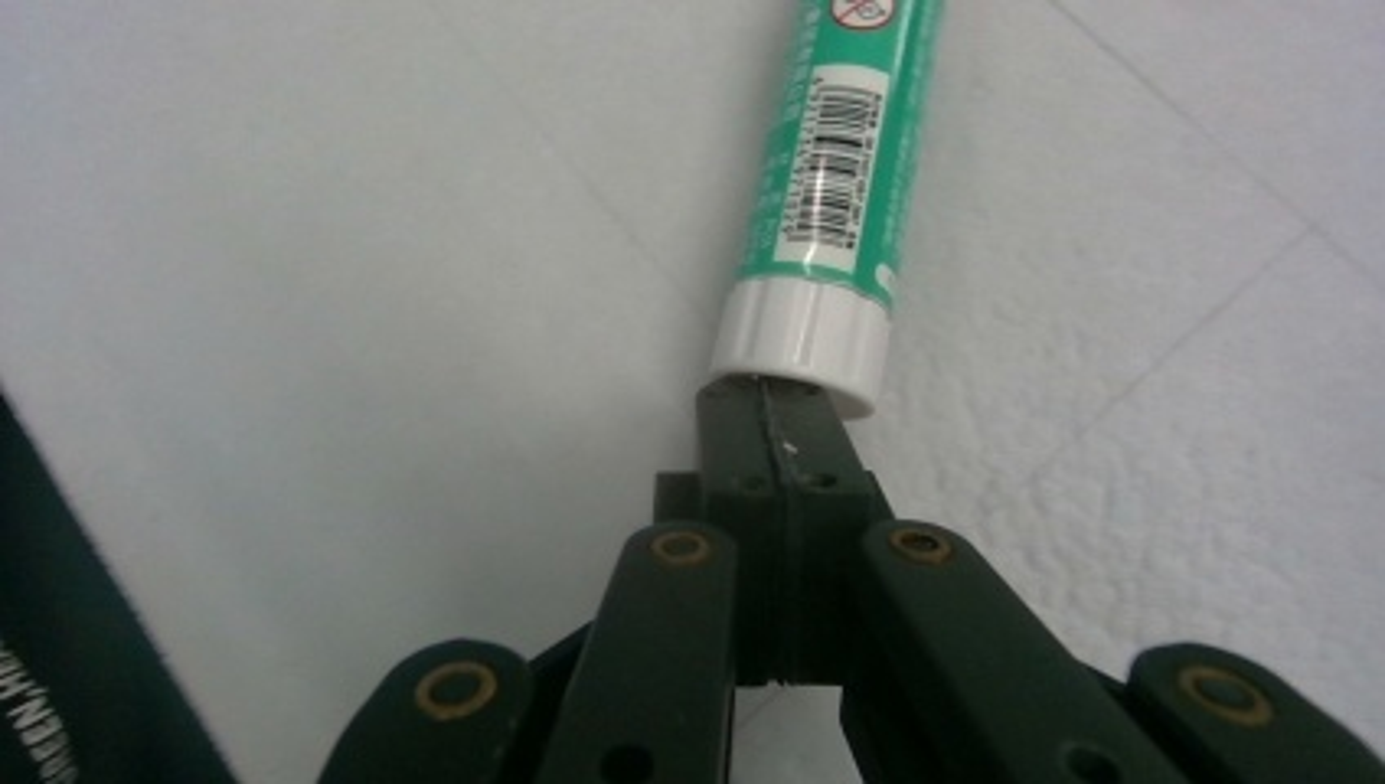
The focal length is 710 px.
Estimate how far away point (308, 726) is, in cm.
11.8
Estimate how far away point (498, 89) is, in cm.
13.9
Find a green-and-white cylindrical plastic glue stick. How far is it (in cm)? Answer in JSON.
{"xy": [805, 318], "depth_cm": 9.6}
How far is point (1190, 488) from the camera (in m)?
0.12
